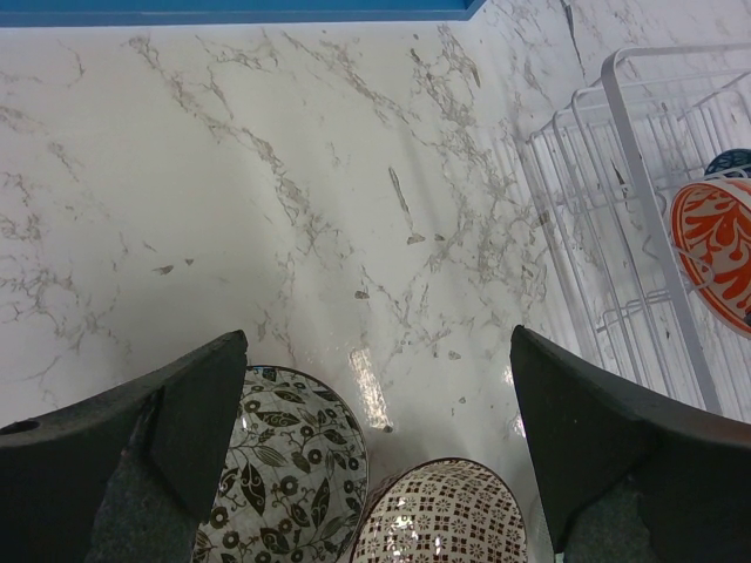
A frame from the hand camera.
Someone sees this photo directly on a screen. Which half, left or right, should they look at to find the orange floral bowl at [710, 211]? right
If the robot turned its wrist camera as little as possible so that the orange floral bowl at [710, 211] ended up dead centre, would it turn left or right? right
